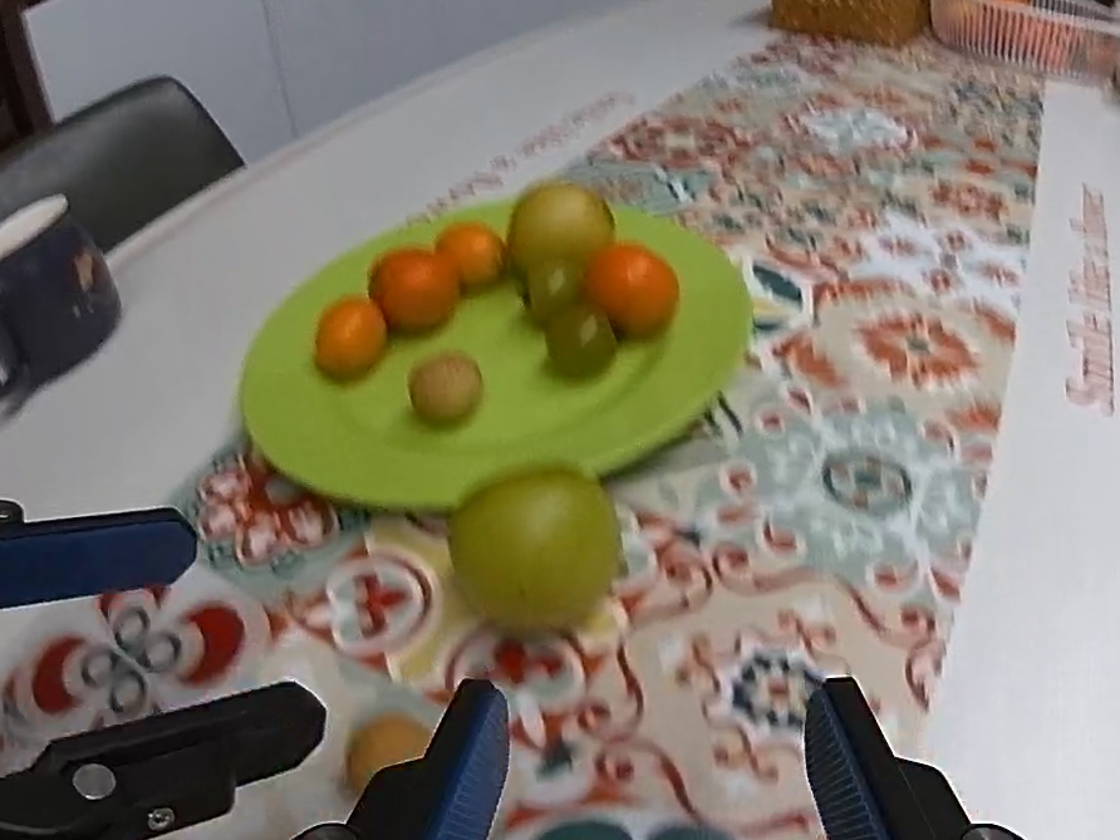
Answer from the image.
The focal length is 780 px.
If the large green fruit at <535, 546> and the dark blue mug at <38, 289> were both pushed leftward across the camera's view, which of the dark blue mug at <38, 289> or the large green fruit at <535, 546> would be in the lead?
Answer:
The dark blue mug
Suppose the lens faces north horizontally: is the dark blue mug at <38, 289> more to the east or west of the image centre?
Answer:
West
